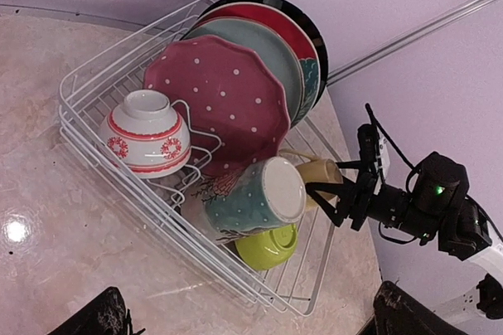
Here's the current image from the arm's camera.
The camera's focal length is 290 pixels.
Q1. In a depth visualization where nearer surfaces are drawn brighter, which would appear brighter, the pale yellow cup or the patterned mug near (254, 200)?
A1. the patterned mug

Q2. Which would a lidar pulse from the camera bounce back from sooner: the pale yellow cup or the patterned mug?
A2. the patterned mug

